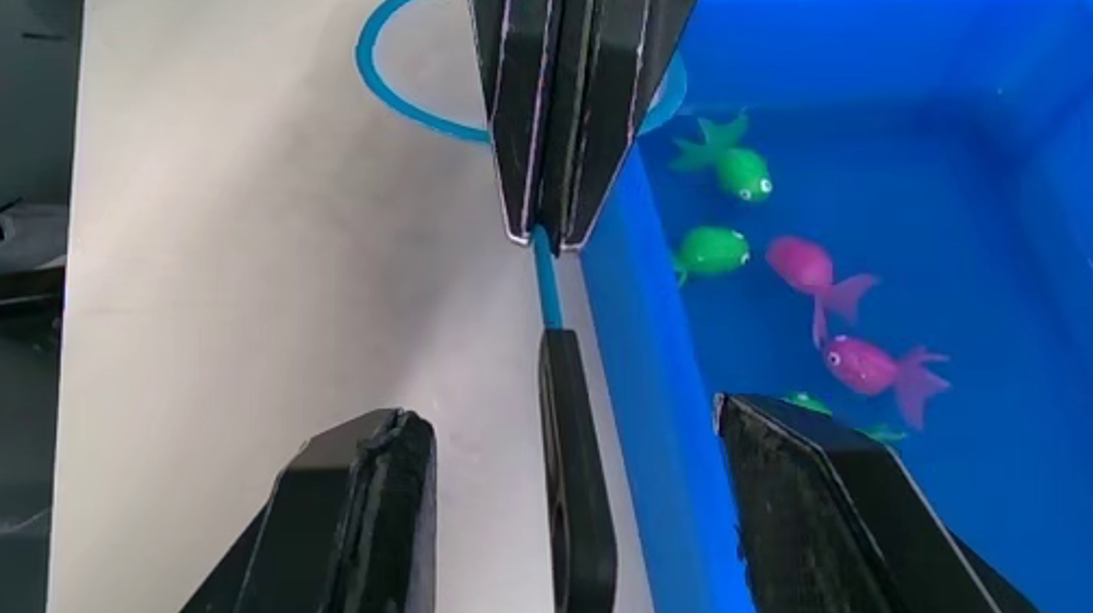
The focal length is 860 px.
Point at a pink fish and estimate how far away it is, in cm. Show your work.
Location: (859, 364)
Opposite edges: (837, 335), (933, 394)
Span in pixels = √((933 - 837)² + (394 - 335)²) = 113 px
True span ≈ 3.7 cm
Distance from the camera = focal length × true span / span in pixels = 860 × 3.7 / 113 = 28.2 cm
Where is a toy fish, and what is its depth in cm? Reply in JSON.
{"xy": [744, 174], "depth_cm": 29.0}
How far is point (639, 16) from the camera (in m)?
0.12
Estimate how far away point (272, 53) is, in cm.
32.8
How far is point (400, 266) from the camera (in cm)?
29.2
